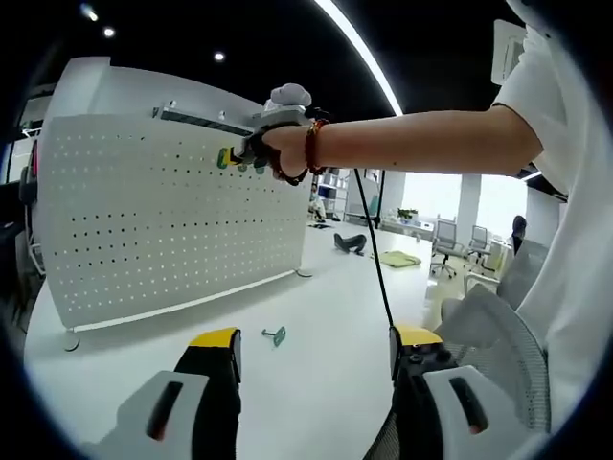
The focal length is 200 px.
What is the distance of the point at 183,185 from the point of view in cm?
31.6

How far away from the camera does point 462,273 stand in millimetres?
3111

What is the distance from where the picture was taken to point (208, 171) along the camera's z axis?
0.352m

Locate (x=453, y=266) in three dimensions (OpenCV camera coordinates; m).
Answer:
(3.045, 0.691, 3.535)

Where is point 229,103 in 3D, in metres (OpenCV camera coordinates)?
(-1.292, -2.070, 2.511)

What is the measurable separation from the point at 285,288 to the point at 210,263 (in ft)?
0.730

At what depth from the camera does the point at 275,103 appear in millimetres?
256

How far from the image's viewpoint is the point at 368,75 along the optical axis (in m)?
2.306

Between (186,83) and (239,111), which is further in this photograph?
(239,111)

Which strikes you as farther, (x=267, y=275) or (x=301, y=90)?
(x=267, y=275)

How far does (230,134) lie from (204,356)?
0.417 meters

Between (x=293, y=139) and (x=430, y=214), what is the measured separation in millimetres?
5581

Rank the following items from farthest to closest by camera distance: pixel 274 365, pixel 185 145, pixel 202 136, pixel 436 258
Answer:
1. pixel 436 258
2. pixel 202 136
3. pixel 185 145
4. pixel 274 365

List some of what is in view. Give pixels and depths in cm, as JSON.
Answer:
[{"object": "table", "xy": [316, 287], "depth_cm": 56.8}, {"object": "worktop", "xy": [316, 316], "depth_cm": 42.4}, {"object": "spare hook", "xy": [277, 335], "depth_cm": 31.7}]

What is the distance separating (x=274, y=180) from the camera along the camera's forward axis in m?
0.506

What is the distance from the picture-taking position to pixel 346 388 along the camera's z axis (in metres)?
0.231

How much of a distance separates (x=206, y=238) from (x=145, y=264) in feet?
0.478

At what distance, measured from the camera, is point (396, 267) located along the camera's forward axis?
2.727 feet
